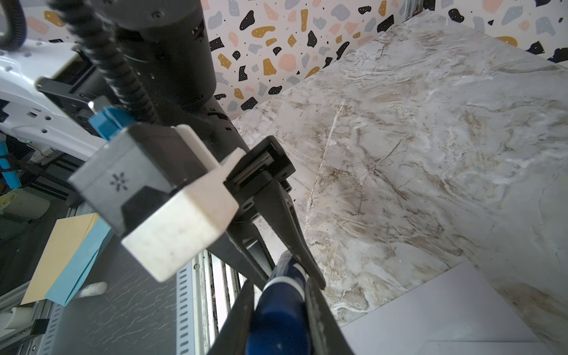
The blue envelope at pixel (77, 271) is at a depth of fifty centimetres.
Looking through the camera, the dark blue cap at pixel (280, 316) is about seven centimetres away.
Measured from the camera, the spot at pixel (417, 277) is thirty centimetres away.
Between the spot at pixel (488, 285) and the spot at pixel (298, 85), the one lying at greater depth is the spot at pixel (298, 85).
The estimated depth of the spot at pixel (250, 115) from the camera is sixty-two centimetres.
